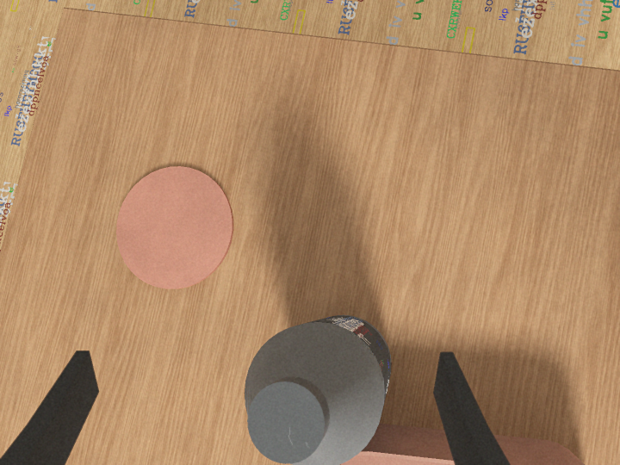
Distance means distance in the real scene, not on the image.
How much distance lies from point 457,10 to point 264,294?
1039 mm

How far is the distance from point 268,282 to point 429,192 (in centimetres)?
13.7

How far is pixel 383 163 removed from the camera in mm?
389

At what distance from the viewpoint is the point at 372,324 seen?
1.234ft

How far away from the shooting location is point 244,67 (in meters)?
0.419

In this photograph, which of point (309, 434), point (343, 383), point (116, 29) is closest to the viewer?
point (309, 434)

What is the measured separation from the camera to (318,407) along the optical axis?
0.642 feet

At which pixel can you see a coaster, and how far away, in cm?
[175,227], 40.9 cm

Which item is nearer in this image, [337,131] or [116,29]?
[337,131]

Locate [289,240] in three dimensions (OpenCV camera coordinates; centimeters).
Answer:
(-1.5, 0.6, 39.5)

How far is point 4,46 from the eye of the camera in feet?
4.622

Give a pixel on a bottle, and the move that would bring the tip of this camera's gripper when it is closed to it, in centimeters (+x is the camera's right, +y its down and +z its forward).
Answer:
[303, 407], offset (1.1, 2.3, 3.8)

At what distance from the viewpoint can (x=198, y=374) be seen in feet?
1.298

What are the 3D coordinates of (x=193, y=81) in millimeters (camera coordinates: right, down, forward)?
(-95, -123, 426)

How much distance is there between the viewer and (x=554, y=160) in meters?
0.367

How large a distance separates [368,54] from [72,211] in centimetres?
27.1

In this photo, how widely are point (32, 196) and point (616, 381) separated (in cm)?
46.4

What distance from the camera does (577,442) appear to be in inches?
13.50
